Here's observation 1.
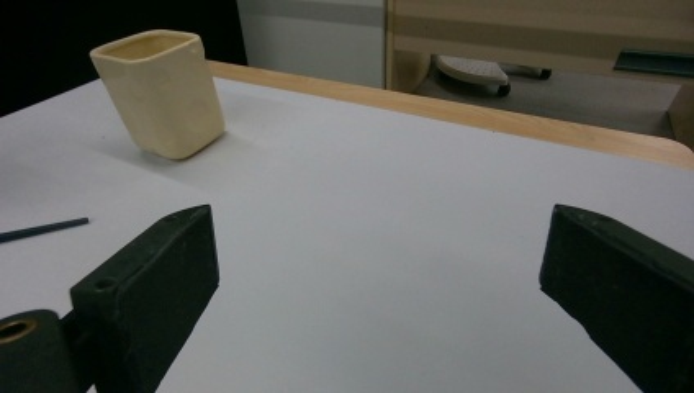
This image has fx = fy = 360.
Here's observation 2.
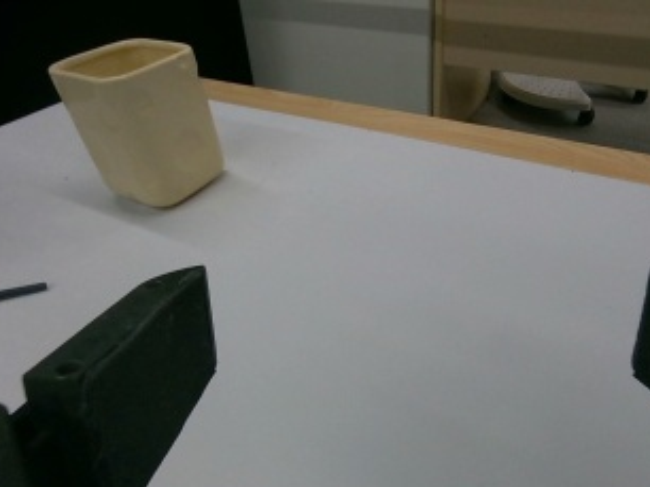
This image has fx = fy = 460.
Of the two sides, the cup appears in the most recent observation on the left.
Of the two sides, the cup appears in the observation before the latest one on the left.
